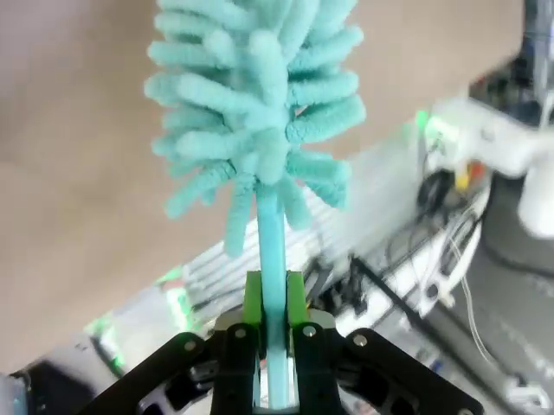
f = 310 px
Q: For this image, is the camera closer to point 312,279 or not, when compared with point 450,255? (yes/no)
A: Yes
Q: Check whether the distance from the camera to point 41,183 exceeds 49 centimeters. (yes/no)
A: No
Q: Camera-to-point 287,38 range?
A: 8.2 centimeters
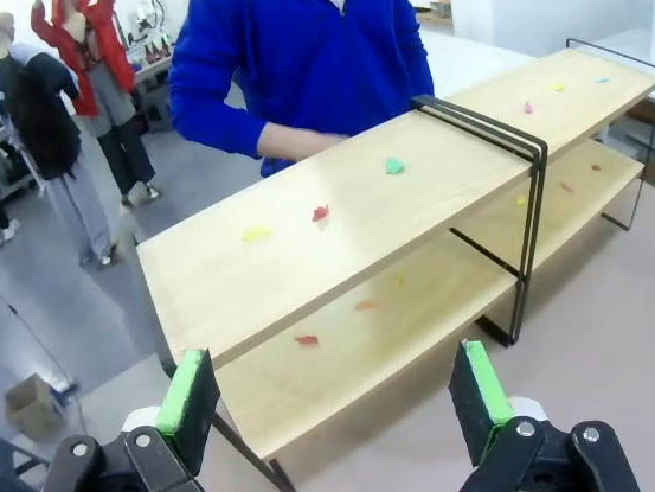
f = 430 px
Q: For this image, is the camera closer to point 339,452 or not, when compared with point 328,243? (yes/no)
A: No
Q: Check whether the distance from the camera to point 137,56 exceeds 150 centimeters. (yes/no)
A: Yes
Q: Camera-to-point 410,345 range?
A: 49.8 centimeters
